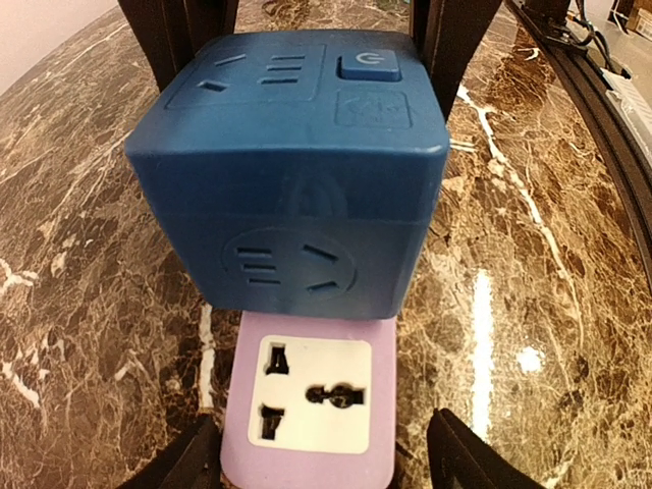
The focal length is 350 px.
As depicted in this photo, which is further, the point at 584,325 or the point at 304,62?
the point at 584,325

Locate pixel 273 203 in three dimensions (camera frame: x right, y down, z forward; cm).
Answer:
(-0.8, -0.8, 6.2)

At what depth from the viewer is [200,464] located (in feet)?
0.243

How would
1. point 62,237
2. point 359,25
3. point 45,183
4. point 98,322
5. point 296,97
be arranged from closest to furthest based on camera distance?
point 296,97 → point 98,322 → point 62,237 → point 45,183 → point 359,25

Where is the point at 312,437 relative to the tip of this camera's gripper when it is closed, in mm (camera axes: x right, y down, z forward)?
(-4, -2, -7)

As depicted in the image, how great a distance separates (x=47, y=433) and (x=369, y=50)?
0.619ft

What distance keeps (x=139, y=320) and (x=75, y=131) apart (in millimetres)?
198

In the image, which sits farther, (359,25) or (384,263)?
(359,25)

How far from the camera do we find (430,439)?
0.292 feet

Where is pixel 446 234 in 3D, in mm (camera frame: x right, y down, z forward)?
(61, -5, 159)

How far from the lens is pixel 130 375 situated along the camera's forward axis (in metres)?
0.126

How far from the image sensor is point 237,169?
2.21 inches

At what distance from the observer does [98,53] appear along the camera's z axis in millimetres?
337

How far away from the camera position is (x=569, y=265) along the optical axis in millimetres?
145

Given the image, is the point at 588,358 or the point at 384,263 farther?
the point at 588,358

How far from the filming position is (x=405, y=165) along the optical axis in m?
0.052

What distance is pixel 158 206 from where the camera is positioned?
2.55 inches

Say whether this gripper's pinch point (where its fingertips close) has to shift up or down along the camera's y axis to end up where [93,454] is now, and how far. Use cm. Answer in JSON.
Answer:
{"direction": "down", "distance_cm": 3.2}

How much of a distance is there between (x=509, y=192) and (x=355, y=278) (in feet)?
0.458

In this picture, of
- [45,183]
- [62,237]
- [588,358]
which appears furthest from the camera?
[45,183]

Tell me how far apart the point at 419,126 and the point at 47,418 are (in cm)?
18.0

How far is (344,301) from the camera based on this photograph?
0.297 ft

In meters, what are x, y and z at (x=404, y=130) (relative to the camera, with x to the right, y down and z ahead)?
(0.014, -0.018, 0.053)

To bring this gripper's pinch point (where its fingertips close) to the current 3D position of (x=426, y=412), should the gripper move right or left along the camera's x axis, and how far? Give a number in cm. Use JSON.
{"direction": "right", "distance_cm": 3.8}

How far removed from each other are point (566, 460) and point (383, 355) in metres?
0.096

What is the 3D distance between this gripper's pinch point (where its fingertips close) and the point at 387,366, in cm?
2.6

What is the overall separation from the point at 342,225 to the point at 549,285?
0.429 ft
